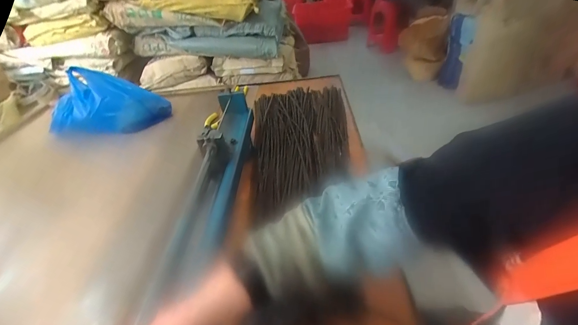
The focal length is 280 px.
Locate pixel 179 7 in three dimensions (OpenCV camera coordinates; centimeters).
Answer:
(-51.9, -73.6, 134.1)

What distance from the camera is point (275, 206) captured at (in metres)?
0.652

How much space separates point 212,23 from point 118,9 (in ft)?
1.455

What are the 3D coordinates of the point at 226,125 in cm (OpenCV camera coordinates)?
(-15.1, -8.9, 68.6)

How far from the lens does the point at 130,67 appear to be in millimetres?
1611

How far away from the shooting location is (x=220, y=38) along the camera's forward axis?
1.573 meters

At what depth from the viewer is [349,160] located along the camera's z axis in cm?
70.0

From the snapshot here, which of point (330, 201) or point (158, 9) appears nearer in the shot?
point (330, 201)

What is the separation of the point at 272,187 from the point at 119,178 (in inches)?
29.01

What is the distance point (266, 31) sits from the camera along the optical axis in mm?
1455

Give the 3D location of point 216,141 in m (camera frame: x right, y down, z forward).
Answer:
(-0.143, -0.042, 0.558)

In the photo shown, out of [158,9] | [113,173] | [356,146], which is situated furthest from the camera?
[158,9]

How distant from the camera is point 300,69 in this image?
2.726m

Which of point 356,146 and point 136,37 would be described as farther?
point 136,37

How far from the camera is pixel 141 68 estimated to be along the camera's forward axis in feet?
5.322

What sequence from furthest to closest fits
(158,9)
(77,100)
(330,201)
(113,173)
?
1. (158,9)
2. (113,173)
3. (77,100)
4. (330,201)

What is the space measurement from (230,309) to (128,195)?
1024 millimetres

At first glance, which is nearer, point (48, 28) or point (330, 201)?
point (330, 201)

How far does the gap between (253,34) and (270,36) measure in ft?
0.306

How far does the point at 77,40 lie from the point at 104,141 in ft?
2.961

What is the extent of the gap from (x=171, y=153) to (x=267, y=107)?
40.3 cm

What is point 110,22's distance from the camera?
1446 mm

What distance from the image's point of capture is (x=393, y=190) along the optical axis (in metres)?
0.271
